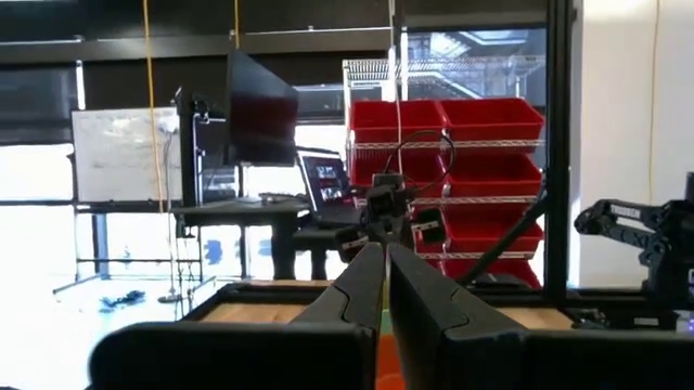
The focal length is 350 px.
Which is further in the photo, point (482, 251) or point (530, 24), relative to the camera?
point (530, 24)

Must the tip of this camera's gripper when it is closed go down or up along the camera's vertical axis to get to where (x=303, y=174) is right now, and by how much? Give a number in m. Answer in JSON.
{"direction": "up", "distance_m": 0.105}

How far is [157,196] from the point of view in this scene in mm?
3345

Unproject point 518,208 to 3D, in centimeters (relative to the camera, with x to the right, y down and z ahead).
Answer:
(119.2, 6.9, 247.1)

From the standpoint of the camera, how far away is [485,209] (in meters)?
2.498

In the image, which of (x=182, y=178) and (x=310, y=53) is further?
(x=310, y=53)

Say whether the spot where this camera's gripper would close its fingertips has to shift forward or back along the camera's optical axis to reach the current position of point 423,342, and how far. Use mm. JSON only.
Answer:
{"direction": "back", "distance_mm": 41}

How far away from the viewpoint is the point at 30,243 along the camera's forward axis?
11.232 ft

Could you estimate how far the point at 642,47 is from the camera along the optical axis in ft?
7.431

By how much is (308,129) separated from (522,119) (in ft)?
6.209

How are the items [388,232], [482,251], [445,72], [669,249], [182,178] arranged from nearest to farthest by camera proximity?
[388,232], [669,249], [182,178], [482,251], [445,72]

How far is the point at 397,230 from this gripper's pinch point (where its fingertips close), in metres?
0.476

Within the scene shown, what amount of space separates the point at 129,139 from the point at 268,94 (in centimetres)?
255.1

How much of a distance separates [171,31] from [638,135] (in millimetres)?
3974

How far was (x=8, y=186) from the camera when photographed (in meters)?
3.398

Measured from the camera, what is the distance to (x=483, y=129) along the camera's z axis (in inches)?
94.41

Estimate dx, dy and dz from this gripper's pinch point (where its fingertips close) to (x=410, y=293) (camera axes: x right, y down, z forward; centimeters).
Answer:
(0.3, 0.1, -3.4)

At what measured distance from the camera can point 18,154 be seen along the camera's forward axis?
3.379 meters

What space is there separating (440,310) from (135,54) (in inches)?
164.22

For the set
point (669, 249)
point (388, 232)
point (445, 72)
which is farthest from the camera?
point (445, 72)

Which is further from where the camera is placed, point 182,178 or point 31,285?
point 31,285

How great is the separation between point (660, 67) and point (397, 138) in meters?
1.762

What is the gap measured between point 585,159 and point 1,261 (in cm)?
520.2

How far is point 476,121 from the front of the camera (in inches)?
99.09

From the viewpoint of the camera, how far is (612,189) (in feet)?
7.566

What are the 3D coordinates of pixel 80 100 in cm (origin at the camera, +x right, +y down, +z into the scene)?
(-263.0, -96.4, 338.9)

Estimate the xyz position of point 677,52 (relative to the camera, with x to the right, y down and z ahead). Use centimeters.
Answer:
(211.7, -94.8, 225.4)
